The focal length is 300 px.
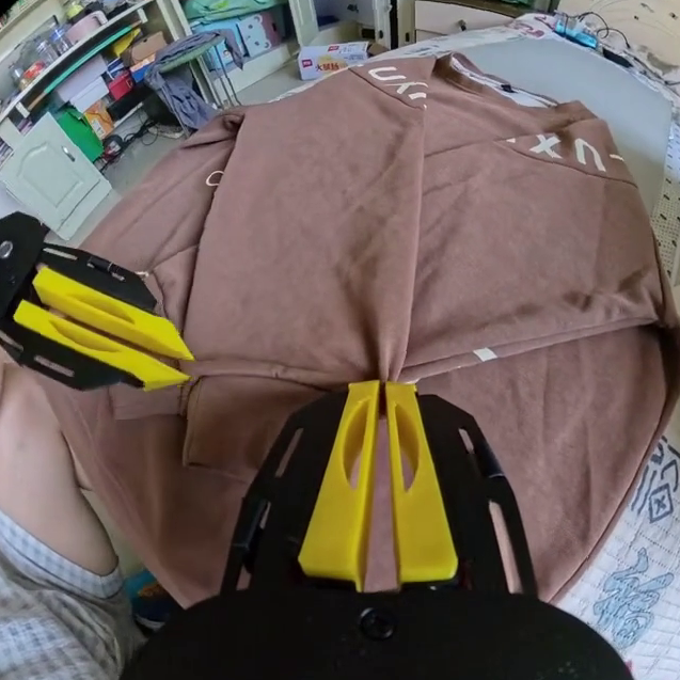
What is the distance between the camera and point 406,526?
5.8 centimetres

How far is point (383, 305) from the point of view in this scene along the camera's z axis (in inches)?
7.15

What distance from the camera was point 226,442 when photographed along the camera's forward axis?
0.172 meters

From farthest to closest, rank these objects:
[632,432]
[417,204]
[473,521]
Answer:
[417,204]
[632,432]
[473,521]

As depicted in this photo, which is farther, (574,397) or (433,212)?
(433,212)

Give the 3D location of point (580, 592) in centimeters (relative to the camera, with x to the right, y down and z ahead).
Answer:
(16.7, 17.4, 11.3)

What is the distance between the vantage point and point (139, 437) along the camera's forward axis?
0.626ft

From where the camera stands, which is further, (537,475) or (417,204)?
(417,204)

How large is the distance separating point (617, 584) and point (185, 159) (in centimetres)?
64.3

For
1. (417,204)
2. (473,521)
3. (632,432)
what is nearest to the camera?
(473,521)

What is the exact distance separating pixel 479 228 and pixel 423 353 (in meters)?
0.119

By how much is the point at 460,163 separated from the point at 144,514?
1.293ft

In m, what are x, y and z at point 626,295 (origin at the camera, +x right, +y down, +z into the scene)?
(0.212, -0.046, 0.160)

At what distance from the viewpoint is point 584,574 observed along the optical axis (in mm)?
117

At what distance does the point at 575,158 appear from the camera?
0.743 ft

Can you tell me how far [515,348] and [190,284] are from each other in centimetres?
24.0

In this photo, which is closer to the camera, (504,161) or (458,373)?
(458,373)

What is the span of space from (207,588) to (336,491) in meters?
0.174

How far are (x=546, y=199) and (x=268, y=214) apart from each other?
0.244 m

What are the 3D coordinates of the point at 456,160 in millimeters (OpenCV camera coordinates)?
(103, -175, 249)

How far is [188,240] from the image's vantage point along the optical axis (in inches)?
10.58

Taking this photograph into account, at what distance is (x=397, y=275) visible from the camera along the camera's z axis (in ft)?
0.625

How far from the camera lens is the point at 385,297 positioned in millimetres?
184
